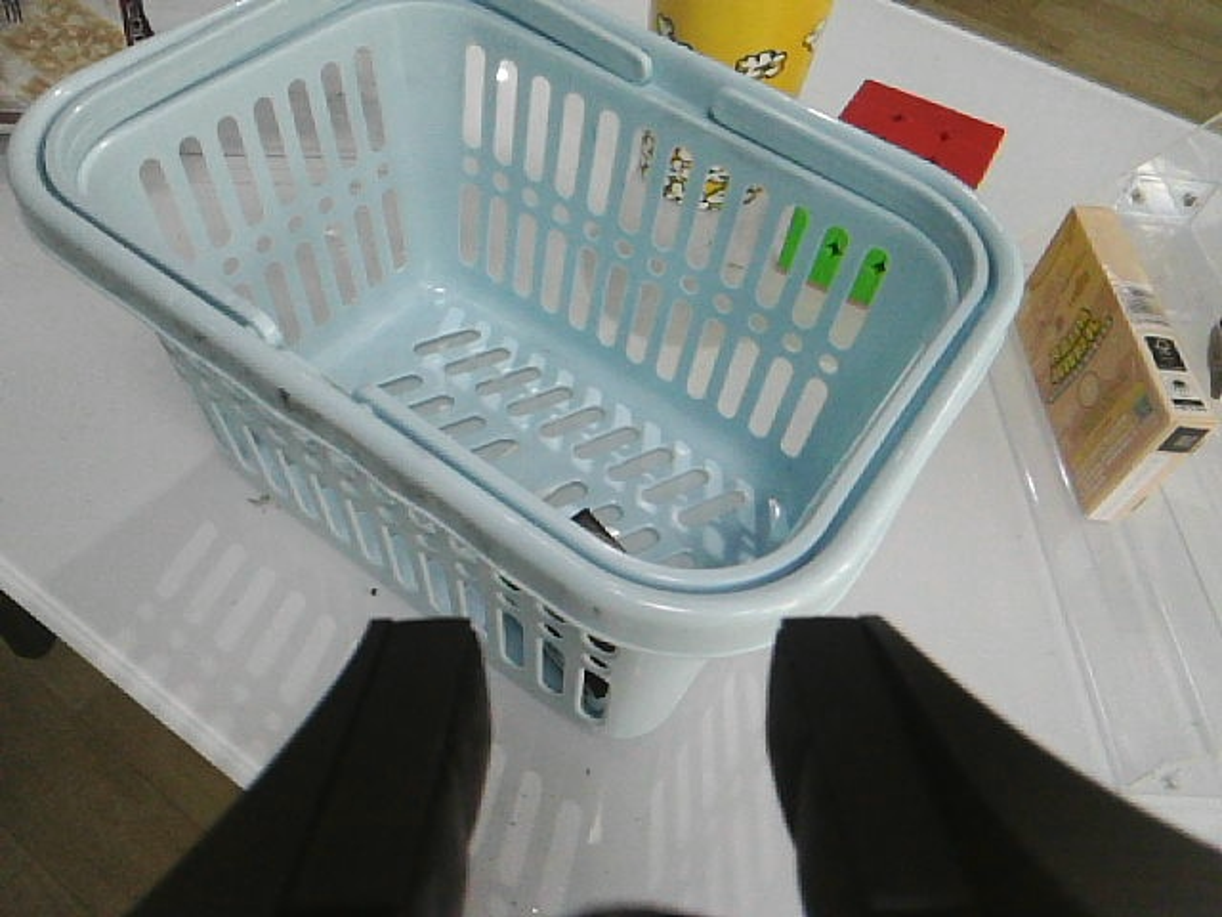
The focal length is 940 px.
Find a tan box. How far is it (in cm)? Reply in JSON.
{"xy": [1127, 405], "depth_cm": 46.2}
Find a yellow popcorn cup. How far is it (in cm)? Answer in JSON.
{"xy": [766, 39], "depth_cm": 51.6}
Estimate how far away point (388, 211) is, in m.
0.493
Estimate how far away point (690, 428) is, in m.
0.494
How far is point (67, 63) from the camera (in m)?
0.564
